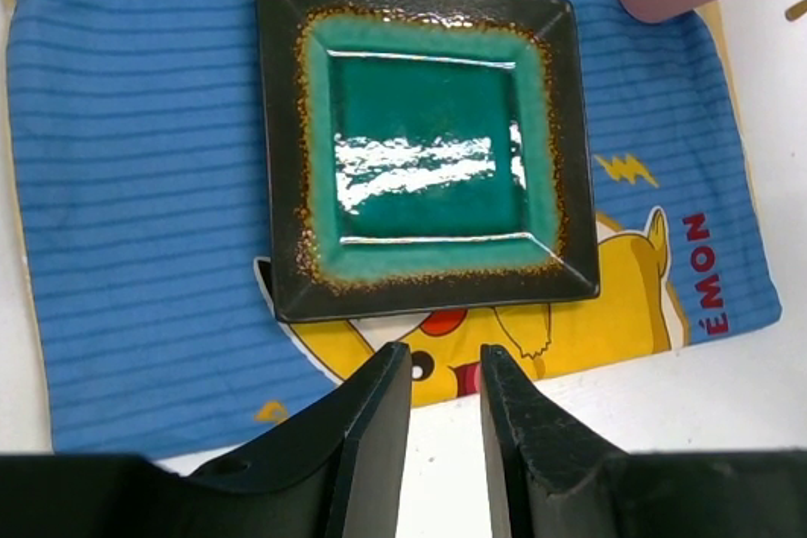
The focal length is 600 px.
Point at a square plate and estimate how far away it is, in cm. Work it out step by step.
Position in the image: (424, 113)
Edge pixels: (268, 142), (584, 125)
Span in the image = sqrt((584 - 268)^2 + (142 - 125)^2) = 316 px
Physical span ≈ 20.4 cm
Depth = focal length * physical span / span in the image = 600 * 20.4 / 316 = 38.7 cm
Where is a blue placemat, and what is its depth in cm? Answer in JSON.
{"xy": [134, 94], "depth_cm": 32.3}
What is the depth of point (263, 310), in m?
0.339
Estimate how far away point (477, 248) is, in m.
0.375
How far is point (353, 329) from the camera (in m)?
0.355
